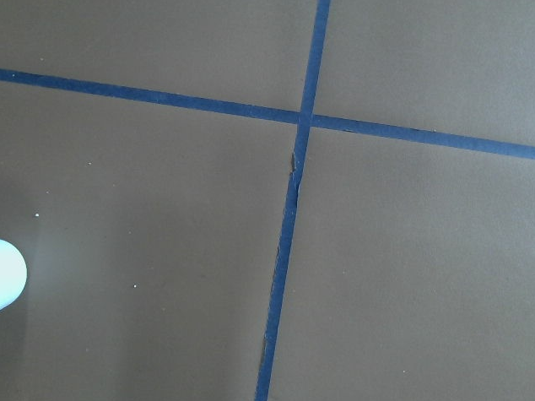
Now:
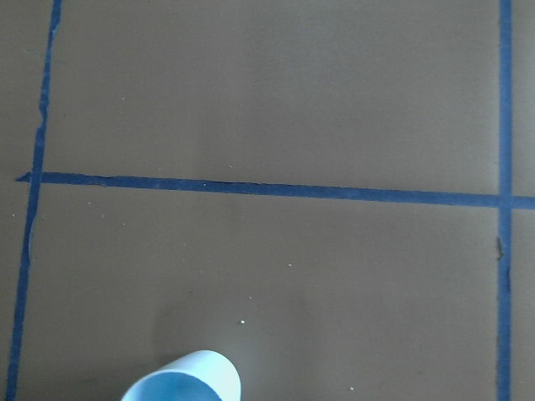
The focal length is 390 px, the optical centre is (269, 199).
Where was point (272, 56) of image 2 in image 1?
out of view
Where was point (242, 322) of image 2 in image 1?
[37, 215]
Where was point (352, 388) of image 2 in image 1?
[135, 286]
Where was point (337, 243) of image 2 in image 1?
[139, 145]
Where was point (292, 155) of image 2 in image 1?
[104, 53]
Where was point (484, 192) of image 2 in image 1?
[286, 108]
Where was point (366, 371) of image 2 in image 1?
[152, 270]
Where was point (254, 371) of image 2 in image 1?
[44, 263]
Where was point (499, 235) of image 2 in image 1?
[295, 151]
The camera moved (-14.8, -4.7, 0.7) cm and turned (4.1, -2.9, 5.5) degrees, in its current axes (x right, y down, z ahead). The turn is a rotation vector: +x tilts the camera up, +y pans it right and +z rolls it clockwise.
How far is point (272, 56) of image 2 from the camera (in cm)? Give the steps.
Same point in image 1: out of view, so can't triangulate
Depth by eye ≈ 33.7 cm
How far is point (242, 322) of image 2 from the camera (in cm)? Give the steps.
Same point in image 1: (37, 215)
Lens distortion: small
Corrected for the turn = (37, 215) rotated by (-4.1, 2.9, -5.5) degrees = (65, 263)
Shift in x = 65 - 242 = -177 px
Pixels from centre = 65 - 269 = -204 px
Depth = (focal length * move right - pixels from centre * move ahead) / shift = (390 * (-14.8) - (-204) * 0.7) / (-177) = (-5772 - (-142.8)) / (-177) = -5629.2 / (-177) = 31.8 cm
